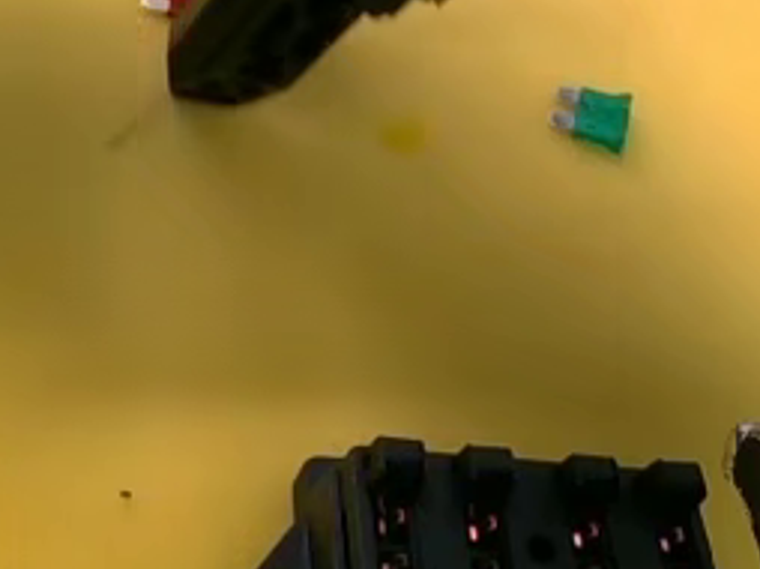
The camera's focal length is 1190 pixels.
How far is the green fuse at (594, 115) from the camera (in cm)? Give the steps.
True size ~ 1.9 cm
Endpoints: (554, 104), (628, 126)
Size in pixels = sqrt((628 - 554)**2 + (126 - 104)**2) = 77 px
Distance = focal length * true size / size in pixels = 1190 * 1.9 / 77 = 29.4 cm
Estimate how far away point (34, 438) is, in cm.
20.5
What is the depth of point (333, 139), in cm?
26.7
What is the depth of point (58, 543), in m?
0.195
